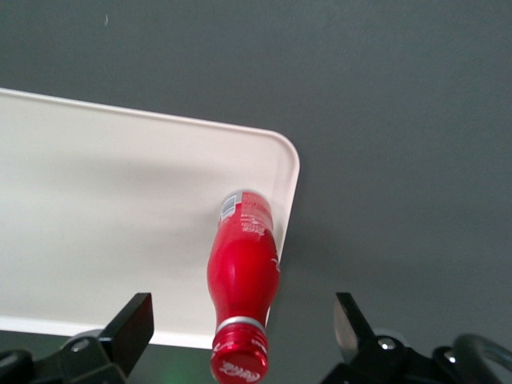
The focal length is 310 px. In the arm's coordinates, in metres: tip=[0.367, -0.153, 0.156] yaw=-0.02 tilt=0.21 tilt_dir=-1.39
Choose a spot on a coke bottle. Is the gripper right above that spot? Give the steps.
Coke bottle: pixel (242, 268)
Where the gripper would land: (241, 244)
Gap right in the picture: about 0.001 m
Gap up in the picture: about -0.007 m
Picture right, in the arm's axes = (cos(yaw), sin(yaw)) = (cos(-0.02), sin(-0.02)) = (1.000, -0.020)
Picture up, in the arm's axes = (-sin(yaw), cos(yaw)) = (0.020, 1.000)
Move = gap right * picture right + gap up * picture up = 0.001 * (1.000, -0.020) + (-0.007) * (0.020, 1.000) = (0.001, -0.007) m
New position = tip + move = (0.367, -0.153) + (0.001, -0.007) = (0.368, -0.160) m
Length of the move = sqrt(0.001^2 + (-0.007)^2) = 0.007 m
Lined up (within 0.02 m)? 0.007 < 0.02, so yes
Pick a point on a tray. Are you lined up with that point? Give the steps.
Tray: pixel (96, 160)
Where the gripper would land: (241, 244)
Gap right in the picture: about -0.136 m
Gap up in the picture: about 0.038 m
Picture right, in the arm's axes = (cos(yaw), sin(yaw)) = (cos(-0.02), sin(-0.02)) = (1.000, -0.020)
Picture up, in the arm's axes = (-sin(yaw), cos(yaw)) = (0.020, 1.000)
Move = gap right * picture right + gap up * picture up = -0.136 * (1.000, -0.020) + 0.038 * (0.020, 1.000) = (-0.135, 0.041) m
New position = tip + move = (0.367, -0.153) + (-0.135, 0.041) = (0.232, -0.112) m
Length of the move = sqrt((-0.135)^2 + 0.041^2) = 0.141 m
Lined up (within 0.02 m)? 0.141 >= 0.02, so no
